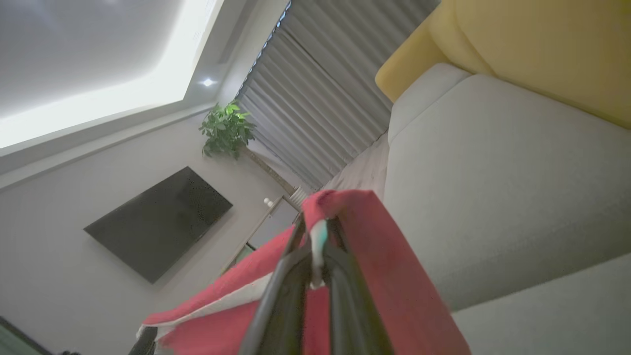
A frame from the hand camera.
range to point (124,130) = 2.69 meters
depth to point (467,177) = 0.56 meters
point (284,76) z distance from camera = 3.58 meters
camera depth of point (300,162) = 4.24 meters
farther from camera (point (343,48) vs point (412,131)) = point (343,48)
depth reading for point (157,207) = 2.42 meters
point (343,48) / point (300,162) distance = 1.84 meters
